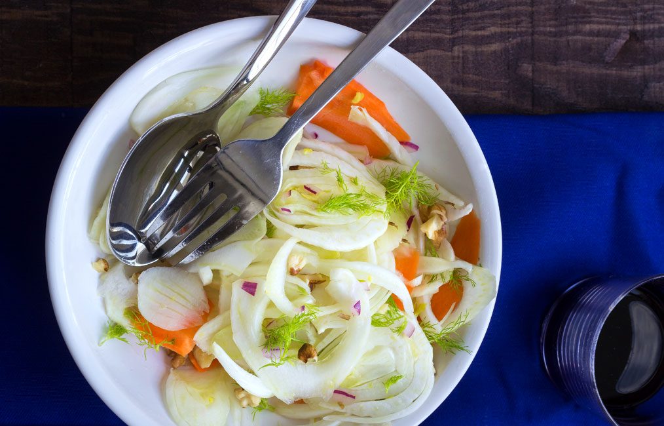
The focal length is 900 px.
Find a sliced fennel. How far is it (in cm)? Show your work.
Location: (171, 297)
Edge pixels: (138, 281), (203, 314)
Span in pixels = √((203 − 138)² + (314 − 281)²) = 73 px
Actual span ≈ 3.7 cm
Distance from the camera = focal length × actual span ÷ span in pixels = 900 × 3.7 ÷ 73 = 45.6 cm
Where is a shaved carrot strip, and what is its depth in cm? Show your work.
Location: (342, 109)
Edge pixels: (297, 78), (409, 140)
Span in pixels = √((409 − 297)² + (140 − 78)²) = 128 px
Actual span ≈ 6.8 cm
Distance from the camera = focal length × actual span ÷ span in pixels = 900 × 6.8 ÷ 128 = 47.8 cm
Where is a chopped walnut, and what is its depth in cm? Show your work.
Location: (435, 224)
Edge pixels: (433, 205), (437, 248)
Span in pixels = √((437 − 433)² + (248 − 205)²) = 43 px
Actual span ≈ 2.3 cm
Distance from the camera = focal length × actual span ÷ span in pixels = 900 × 2.3 ÷ 43 = 48.1 cm
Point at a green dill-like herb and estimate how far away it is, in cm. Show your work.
Location: (353, 203)
Edge pixels: (318, 206), (384, 202)
Span in pixels = √((384 − 318)² + (206 − 202)²) = 66 px
Actual span ≈ 3.4 cm
Distance from the camera = focal length × actual span ÷ span in pixels = 900 × 3.4 ÷ 66 = 46.4 cm
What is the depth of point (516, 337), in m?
0.529
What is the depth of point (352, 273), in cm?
45.8
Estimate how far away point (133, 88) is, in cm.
44.5
